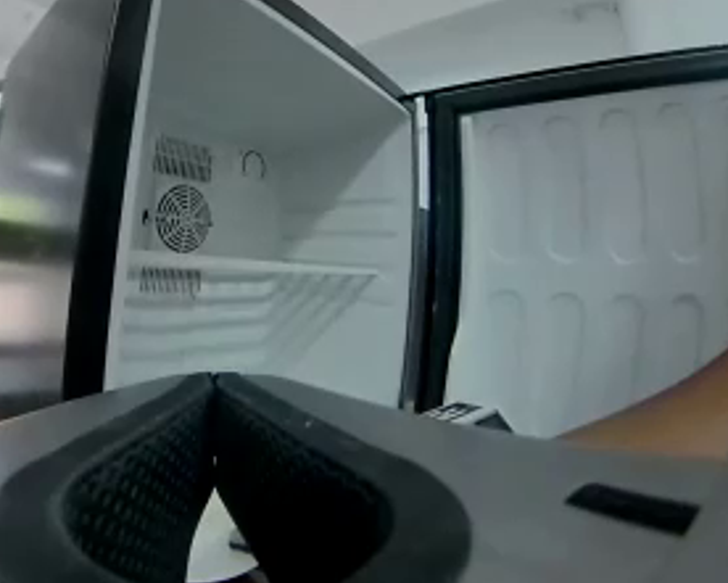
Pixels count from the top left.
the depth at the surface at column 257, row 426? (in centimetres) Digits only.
9.3
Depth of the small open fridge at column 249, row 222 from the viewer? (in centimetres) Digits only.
53.3
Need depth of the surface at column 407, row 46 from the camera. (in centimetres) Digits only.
258.9
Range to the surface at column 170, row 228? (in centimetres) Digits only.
41.5
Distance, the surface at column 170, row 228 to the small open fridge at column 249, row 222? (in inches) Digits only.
5.3
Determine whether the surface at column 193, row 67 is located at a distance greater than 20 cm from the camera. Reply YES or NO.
YES
